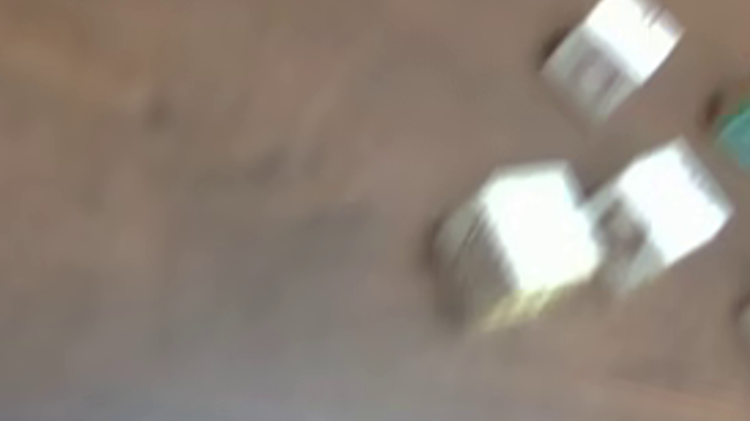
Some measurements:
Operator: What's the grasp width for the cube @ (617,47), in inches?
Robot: That'd be about 1.1 in.
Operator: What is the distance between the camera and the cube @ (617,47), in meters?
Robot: I'd estimate 0.312 m.
